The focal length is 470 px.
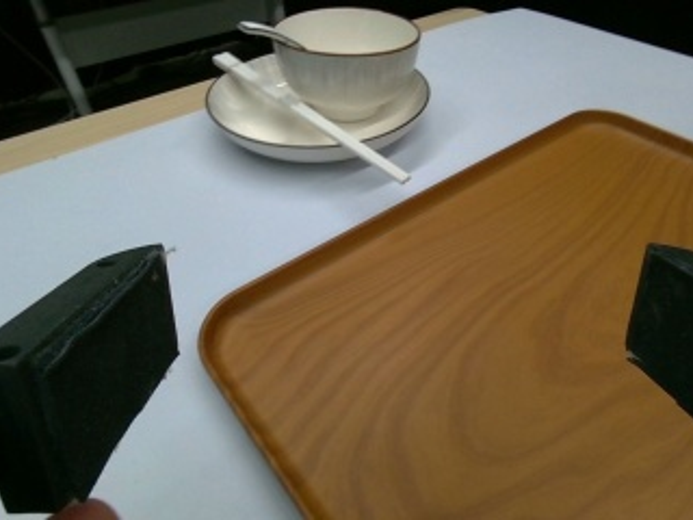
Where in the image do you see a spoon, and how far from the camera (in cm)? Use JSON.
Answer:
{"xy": [271, 33], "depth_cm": 33.3}

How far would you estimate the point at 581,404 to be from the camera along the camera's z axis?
212mm

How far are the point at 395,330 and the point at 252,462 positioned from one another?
93mm

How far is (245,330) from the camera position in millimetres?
246

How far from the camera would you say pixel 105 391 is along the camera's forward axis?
0.073 metres

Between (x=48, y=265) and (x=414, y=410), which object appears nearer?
(x=414, y=410)

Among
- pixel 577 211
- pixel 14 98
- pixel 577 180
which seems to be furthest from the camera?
pixel 14 98

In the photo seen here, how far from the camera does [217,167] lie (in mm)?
360

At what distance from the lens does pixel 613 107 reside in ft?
1.383

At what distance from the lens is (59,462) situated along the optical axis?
6.3 centimetres

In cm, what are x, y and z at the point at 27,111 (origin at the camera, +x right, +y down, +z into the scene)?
(-106.7, -49.6, 161.3)

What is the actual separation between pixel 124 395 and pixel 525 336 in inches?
8.18

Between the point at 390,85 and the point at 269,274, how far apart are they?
0.186 m

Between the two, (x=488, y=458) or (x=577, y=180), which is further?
(x=577, y=180)

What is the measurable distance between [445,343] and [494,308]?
3.8 cm

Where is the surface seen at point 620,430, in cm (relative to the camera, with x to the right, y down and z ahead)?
(12.2, 7.6, 20.3)

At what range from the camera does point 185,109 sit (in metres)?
0.472

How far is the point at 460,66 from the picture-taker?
488 millimetres
